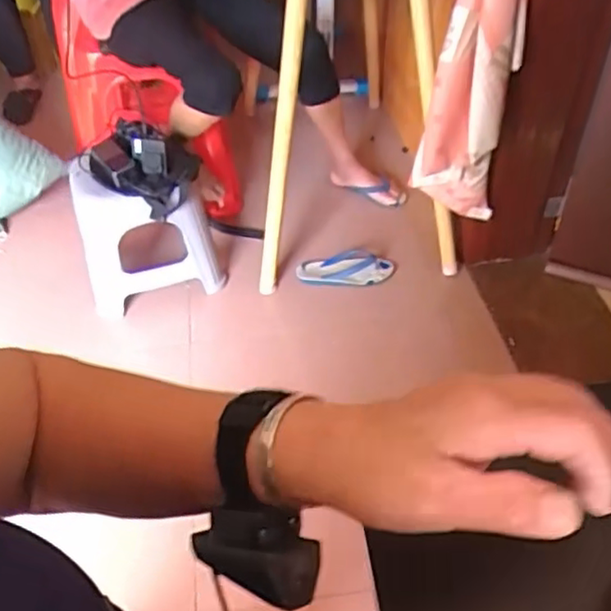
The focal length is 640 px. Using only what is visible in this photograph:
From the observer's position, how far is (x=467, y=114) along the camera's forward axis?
4.312ft

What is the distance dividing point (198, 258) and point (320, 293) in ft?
1.070

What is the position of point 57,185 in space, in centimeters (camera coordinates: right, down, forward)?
(-65.8, -31.8, 169.1)

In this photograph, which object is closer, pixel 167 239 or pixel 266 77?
pixel 167 239

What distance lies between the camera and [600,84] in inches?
53.89

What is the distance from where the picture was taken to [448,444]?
25.8cm

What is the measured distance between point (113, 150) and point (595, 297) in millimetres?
1184

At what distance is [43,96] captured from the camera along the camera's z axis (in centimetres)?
215.3

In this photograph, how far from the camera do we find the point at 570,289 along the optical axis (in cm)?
158.9

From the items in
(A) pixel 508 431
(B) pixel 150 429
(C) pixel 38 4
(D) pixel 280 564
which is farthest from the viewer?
(C) pixel 38 4

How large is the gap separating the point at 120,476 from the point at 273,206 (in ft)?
3.793

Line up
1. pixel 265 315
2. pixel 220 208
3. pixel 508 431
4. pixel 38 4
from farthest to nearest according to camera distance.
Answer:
pixel 38 4
pixel 220 208
pixel 265 315
pixel 508 431

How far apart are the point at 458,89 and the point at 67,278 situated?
1116 millimetres

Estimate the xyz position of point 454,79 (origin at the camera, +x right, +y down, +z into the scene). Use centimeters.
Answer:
(28.8, -43.7, 122.7)

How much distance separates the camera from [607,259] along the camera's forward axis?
5.135ft

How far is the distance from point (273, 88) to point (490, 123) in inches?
41.61

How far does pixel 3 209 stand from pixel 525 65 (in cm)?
132.2

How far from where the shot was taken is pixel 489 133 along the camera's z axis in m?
1.299

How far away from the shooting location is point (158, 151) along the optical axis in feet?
4.424

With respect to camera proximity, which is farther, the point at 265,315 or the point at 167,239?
the point at 265,315

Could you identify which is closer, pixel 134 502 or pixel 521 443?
pixel 521 443

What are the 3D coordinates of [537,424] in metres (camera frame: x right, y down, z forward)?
(0.095, 0.049, 0.261)

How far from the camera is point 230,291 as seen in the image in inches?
63.11
